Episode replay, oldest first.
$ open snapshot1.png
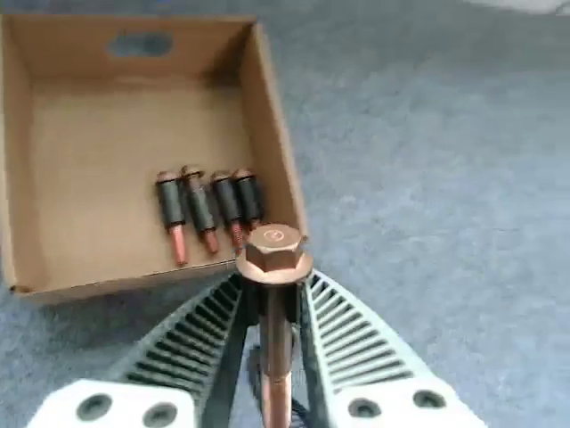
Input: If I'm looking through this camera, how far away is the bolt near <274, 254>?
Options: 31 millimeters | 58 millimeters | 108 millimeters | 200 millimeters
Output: 108 millimeters
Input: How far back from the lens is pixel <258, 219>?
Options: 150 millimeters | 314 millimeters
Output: 314 millimeters
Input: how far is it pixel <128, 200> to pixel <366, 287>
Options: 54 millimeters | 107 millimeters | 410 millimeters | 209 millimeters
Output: 209 millimeters
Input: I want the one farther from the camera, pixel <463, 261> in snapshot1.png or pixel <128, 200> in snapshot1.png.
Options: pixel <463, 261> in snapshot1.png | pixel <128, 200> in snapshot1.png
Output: pixel <463, 261> in snapshot1.png
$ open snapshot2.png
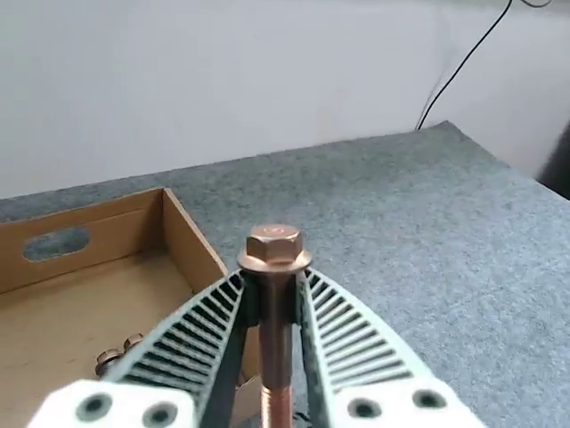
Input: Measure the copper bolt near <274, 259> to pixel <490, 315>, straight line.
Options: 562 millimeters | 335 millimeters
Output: 335 millimeters
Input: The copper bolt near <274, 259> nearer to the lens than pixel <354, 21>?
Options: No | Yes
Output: Yes
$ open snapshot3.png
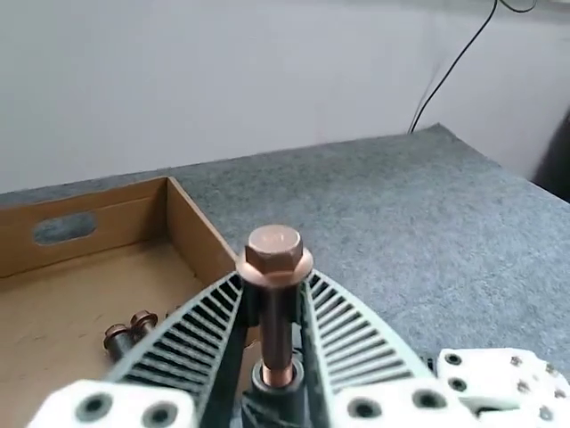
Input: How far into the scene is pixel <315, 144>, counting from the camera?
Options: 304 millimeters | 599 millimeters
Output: 599 millimeters
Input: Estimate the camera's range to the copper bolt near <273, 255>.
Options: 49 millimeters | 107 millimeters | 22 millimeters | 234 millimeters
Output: 107 millimeters
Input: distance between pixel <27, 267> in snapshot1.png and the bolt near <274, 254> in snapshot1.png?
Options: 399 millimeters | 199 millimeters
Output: 199 millimeters
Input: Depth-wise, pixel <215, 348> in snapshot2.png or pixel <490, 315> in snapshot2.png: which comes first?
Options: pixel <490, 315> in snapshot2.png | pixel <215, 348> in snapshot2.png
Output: pixel <215, 348> in snapshot2.png
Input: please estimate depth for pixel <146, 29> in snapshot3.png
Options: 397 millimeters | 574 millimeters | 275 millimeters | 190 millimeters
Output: 397 millimeters
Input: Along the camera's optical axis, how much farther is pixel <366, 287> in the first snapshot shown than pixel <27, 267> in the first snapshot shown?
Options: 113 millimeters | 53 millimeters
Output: 113 millimeters
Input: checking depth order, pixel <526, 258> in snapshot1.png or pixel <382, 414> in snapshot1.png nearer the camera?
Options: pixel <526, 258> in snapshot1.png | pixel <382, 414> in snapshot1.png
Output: pixel <382, 414> in snapshot1.png
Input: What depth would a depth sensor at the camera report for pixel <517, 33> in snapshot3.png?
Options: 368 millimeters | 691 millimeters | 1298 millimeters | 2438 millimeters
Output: 691 millimeters
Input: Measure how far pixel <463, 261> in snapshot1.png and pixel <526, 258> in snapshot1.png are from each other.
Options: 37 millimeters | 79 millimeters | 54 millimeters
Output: 79 millimeters
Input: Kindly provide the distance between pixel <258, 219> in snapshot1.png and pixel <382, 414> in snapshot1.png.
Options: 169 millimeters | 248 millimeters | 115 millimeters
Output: 248 millimeters
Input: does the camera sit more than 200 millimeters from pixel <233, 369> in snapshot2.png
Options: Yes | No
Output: No
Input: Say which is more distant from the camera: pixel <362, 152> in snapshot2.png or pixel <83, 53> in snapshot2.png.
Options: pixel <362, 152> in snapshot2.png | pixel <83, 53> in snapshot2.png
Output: pixel <362, 152> in snapshot2.png
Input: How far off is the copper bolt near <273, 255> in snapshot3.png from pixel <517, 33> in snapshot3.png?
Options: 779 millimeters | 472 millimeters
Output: 779 millimeters
